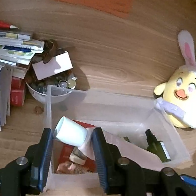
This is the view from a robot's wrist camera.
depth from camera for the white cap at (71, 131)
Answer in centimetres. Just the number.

12.5

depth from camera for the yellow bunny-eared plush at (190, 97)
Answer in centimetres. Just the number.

35.8

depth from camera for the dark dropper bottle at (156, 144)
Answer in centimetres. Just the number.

29.1

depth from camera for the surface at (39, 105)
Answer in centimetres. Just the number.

31.2

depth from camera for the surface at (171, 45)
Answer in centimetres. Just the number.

39.3

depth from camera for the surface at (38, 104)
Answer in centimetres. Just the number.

31.6

